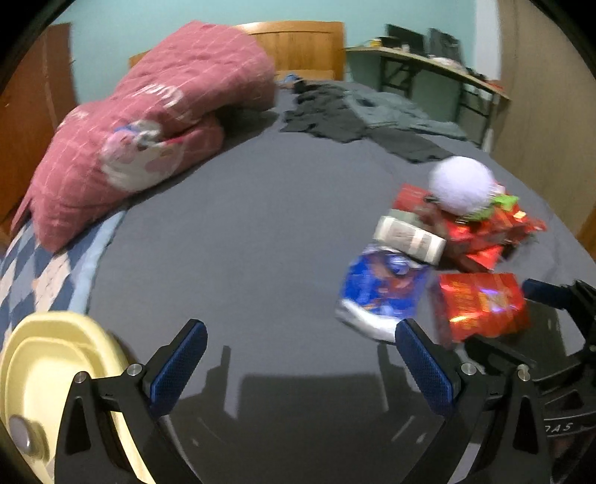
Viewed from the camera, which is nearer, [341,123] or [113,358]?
[113,358]

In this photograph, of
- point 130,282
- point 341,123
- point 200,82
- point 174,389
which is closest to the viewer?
point 174,389

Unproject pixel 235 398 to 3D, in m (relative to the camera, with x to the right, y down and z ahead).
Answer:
(-0.049, 0.101, 0.142)

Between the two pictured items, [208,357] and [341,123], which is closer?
[208,357]

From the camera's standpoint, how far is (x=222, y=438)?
0.121 metres

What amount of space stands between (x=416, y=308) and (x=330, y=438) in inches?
4.87

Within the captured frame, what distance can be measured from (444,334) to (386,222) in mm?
109

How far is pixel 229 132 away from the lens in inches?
19.63

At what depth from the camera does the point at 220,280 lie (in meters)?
0.211

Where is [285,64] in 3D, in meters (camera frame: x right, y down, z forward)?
(-0.131, -1.327, 1.213)

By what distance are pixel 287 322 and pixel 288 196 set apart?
17.1 centimetres

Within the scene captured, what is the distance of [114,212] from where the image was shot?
0.975 feet

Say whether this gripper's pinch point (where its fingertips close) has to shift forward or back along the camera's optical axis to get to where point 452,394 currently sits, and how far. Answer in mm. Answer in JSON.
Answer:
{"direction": "back", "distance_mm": 74}

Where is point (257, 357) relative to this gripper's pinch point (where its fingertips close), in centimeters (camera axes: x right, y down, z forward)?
(-3.5, 4.0, 3.3)

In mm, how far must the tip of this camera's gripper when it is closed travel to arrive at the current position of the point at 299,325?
53

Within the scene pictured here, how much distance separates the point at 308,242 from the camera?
238 mm

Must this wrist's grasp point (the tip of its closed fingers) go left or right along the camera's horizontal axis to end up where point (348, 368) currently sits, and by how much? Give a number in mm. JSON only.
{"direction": "right", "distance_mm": 32}

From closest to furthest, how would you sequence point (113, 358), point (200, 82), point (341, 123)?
point (113, 358) < point (200, 82) < point (341, 123)

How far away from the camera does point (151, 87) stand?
242mm

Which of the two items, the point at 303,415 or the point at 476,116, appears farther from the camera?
the point at 476,116

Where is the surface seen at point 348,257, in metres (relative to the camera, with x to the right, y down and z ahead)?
(0.042, 0.000, 0.223)

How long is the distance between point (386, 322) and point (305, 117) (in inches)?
20.52

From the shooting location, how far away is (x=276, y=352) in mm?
166

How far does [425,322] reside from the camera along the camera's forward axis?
0.171 metres

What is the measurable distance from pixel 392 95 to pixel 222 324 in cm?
94.3

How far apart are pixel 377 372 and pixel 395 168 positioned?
1.025 feet

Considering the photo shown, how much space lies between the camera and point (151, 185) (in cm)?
32.1
